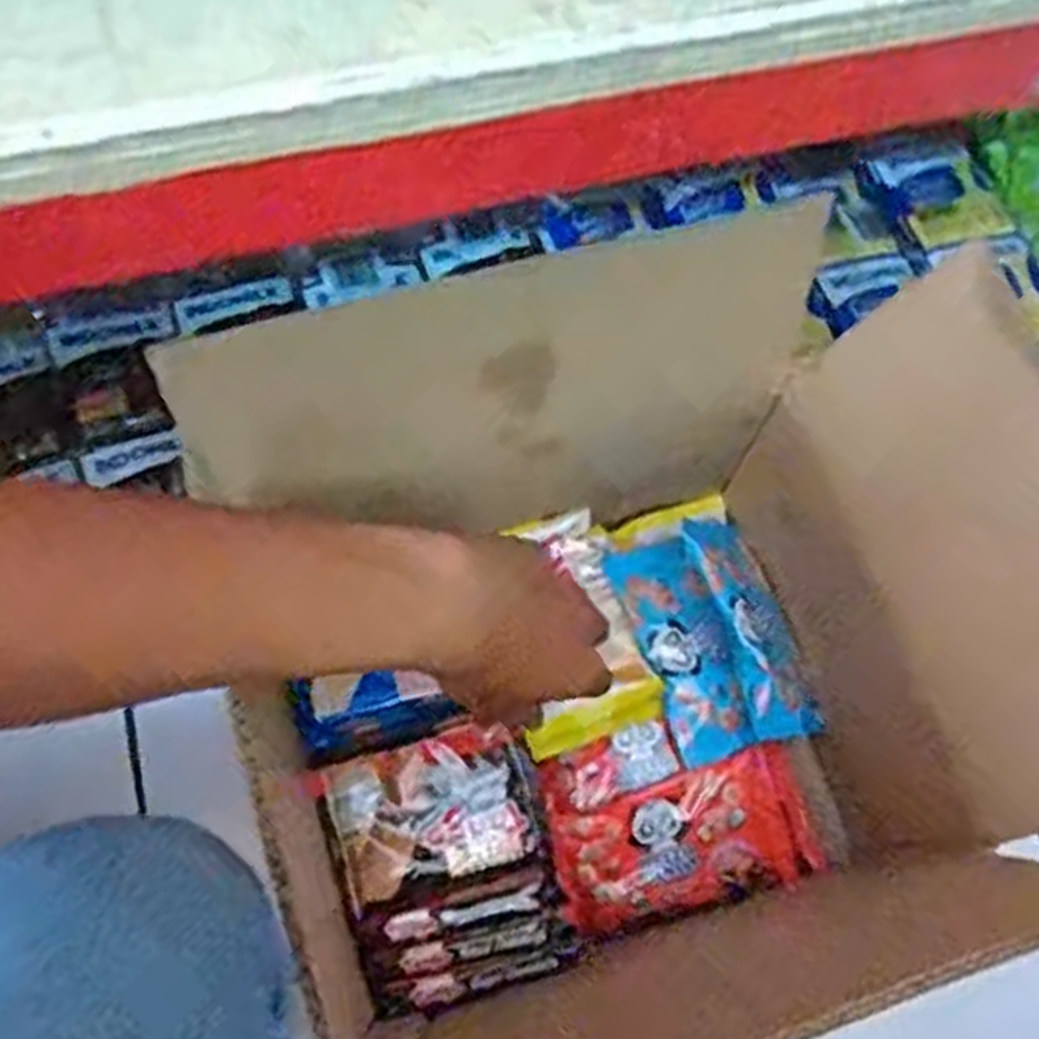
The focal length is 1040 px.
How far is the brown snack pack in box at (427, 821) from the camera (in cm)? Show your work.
Edges: (332, 847), (535, 782)
True size ≈ 13.2 cm
Size in the image = √((535 − 332)² + (847 − 782)²) = 213 px
Distance = focal length × true size / size in the image = 1040 × 13.2 / 213 = 64.5 cm
